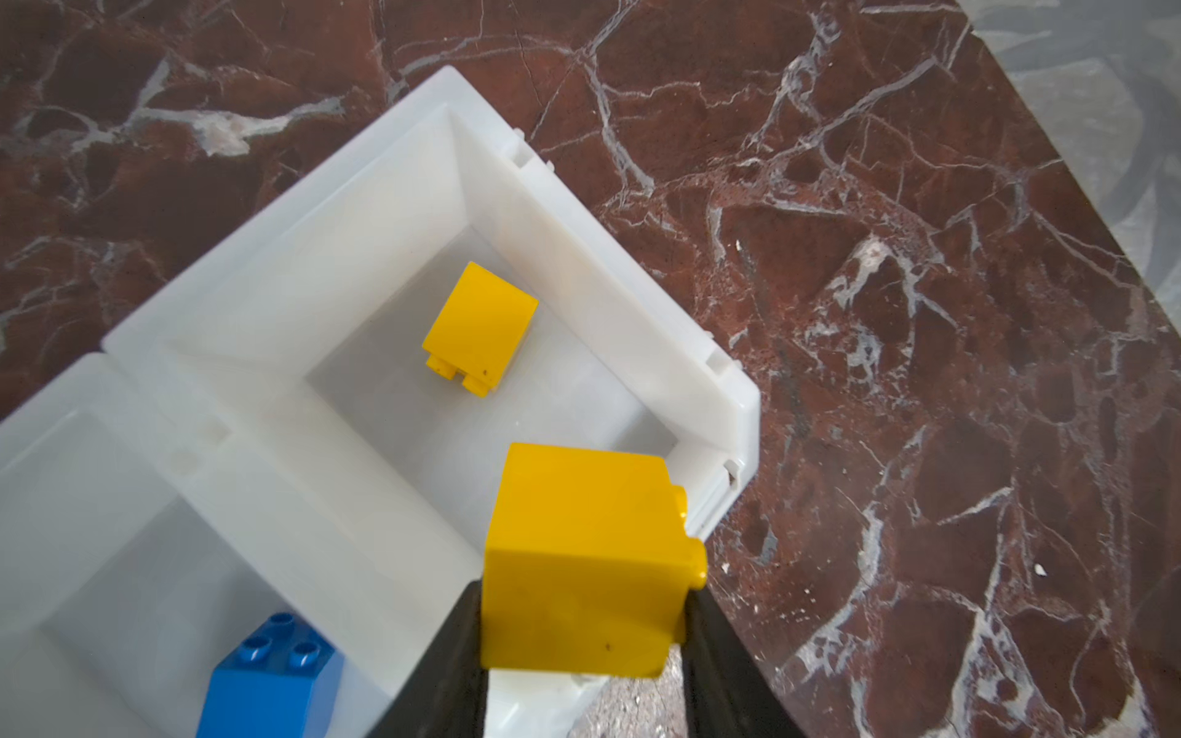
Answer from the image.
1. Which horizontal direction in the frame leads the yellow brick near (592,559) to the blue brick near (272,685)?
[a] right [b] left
b
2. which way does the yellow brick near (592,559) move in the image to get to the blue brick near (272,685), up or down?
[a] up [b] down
b
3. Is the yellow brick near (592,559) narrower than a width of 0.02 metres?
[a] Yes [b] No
b
